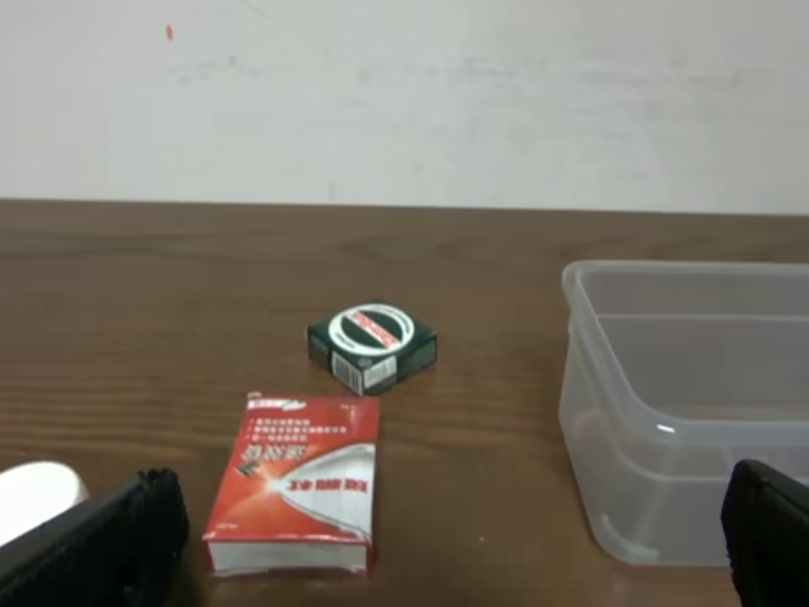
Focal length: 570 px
The red box at pixel x=290, y=516 is the goal: which vertical direction on screen gets the dark green Zam-Buk box at pixel x=372, y=346 there?
A: down B: up
A
In the image, should the white round cap at pixel x=37, y=490 move up or down to reach the dark green Zam-Buk box at pixel x=372, y=346?
A: down B: up
B
in the frame, does the red box at pixel x=290, y=516 sit left or right of the white round cap at pixel x=37, y=490?
A: left B: right
B
